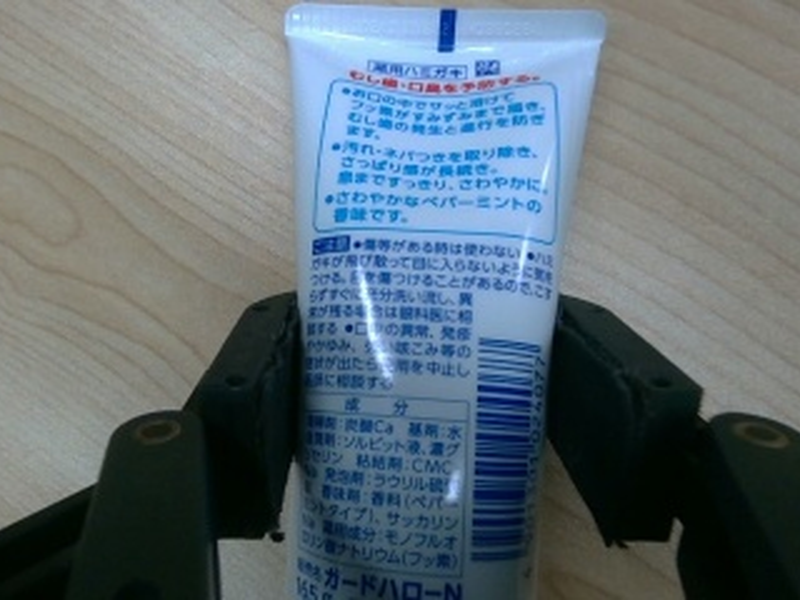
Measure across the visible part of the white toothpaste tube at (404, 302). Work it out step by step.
Physical size ≈ 3.7 cm
Edges: (301, 302), (556, 302)
Apparent size = 556 - 301 = 255 px
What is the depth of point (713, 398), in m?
0.106
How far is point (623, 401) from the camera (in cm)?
6.8
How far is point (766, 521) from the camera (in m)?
0.051
